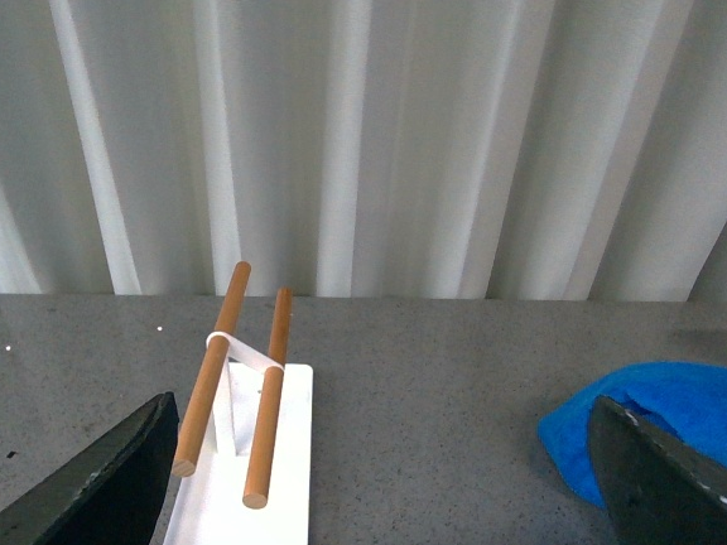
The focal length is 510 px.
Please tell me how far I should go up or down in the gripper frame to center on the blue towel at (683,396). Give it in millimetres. 169 millimetres down
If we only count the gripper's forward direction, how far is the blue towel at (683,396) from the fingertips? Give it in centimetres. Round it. 21 centimetres
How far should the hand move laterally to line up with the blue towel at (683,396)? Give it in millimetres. 248 millimetres right
